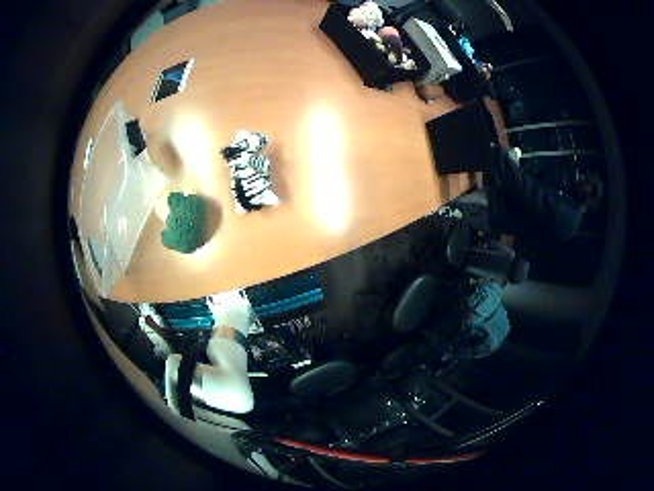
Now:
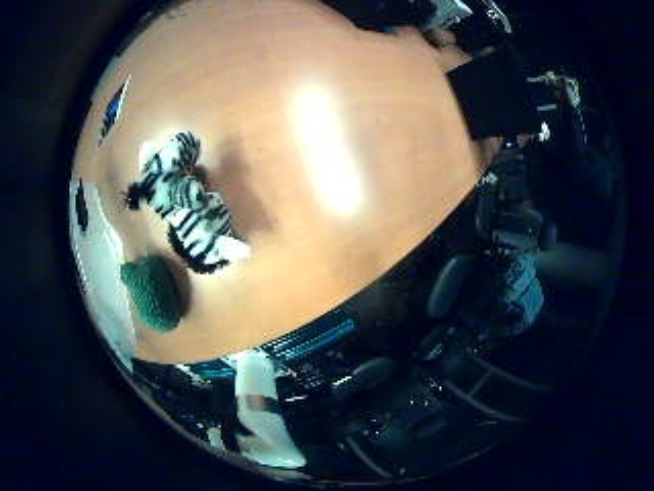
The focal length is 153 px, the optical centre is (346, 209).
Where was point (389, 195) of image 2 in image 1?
[364, 197]
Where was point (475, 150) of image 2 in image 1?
[440, 182]
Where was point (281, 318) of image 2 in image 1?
[277, 261]
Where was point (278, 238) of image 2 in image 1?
[294, 204]
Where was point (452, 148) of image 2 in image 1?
[421, 178]
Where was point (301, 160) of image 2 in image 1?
[317, 164]
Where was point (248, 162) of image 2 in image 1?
[288, 157]
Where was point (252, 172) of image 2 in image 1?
[289, 163]
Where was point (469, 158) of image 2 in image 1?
[434, 187]
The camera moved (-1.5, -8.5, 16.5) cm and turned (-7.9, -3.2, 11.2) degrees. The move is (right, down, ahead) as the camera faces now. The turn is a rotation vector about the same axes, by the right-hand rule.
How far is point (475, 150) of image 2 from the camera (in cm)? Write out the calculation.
In image 1: (440, 182)
Lens distortion: too large to triangulate
Depth ≈ 45.7 cm
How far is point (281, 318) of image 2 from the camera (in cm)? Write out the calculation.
In image 1: (277, 261)
Lens distortion: too large to triangulate
Depth ≈ 23.0 cm
